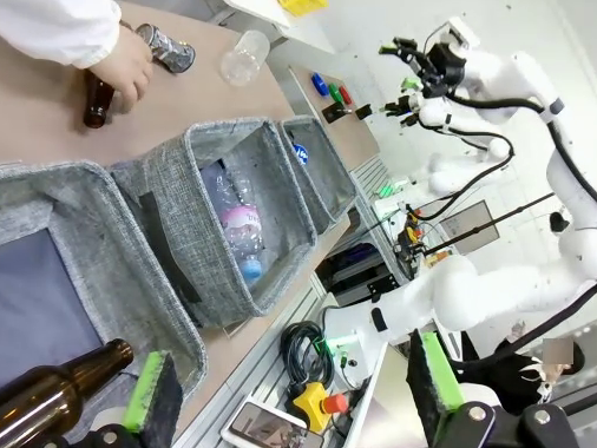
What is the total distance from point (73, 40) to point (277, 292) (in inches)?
14.19

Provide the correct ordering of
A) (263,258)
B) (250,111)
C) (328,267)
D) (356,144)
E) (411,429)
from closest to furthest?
(263,258) → (250,111) → (411,429) → (356,144) → (328,267)

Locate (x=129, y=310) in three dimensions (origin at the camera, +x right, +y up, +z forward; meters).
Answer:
(-0.163, -0.083, 0.386)

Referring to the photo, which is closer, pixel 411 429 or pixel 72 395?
pixel 72 395

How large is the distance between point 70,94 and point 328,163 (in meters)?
0.69

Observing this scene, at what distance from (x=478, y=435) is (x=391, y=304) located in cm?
89.5

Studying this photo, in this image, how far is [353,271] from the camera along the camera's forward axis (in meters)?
2.65

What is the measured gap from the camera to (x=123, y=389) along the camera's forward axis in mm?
350

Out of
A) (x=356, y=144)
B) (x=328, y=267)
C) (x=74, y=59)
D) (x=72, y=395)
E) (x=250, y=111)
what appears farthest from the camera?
(x=328, y=267)

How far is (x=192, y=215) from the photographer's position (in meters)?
0.42

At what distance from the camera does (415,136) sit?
10.428 ft

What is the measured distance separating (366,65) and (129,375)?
10.491 feet

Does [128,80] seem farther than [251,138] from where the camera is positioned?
No

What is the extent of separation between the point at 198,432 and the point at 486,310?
61.2cm

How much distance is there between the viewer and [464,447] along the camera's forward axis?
79 millimetres

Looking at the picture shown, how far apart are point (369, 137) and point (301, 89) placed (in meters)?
0.91

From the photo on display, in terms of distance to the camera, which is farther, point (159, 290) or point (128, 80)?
point (128, 80)

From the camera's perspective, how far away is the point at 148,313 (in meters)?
0.39

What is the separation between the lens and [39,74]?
1.340ft

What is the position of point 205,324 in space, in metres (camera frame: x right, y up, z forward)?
(-0.105, -0.115, 0.471)

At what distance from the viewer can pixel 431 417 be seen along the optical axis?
4.30 inches

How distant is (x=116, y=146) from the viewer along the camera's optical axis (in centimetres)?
48.6

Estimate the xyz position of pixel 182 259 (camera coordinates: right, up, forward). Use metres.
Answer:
(-0.120, -0.037, 0.431)
